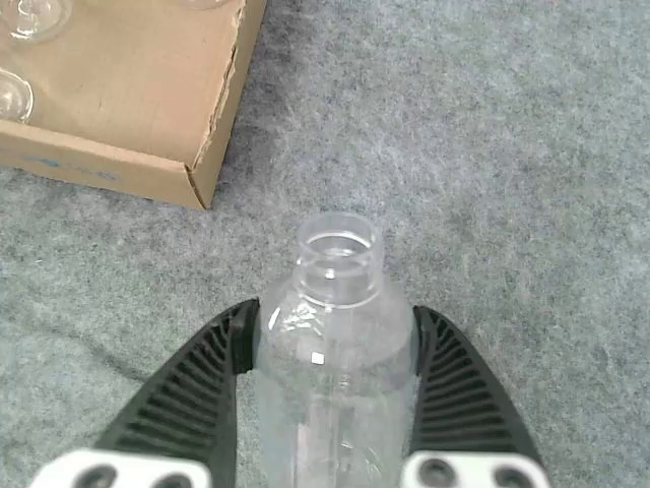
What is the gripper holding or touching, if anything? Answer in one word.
Bottle
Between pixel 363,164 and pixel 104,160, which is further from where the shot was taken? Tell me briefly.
My answer is pixel 363,164.
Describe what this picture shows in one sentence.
A gripper with black ridged fingers holds a clear, open bottle above a grey fabric-like surface, with an open cardboard box holding clear items in the upper left corner.
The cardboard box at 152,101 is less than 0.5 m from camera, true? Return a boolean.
true
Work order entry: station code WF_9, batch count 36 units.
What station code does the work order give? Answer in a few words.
WF_9
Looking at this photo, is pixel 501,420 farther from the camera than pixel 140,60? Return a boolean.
false
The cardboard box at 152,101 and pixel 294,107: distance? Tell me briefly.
The distance is about 0.071 m.
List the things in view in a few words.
Clear bottle, gripper fingers, cardboard box, clear items in the box, grey surface
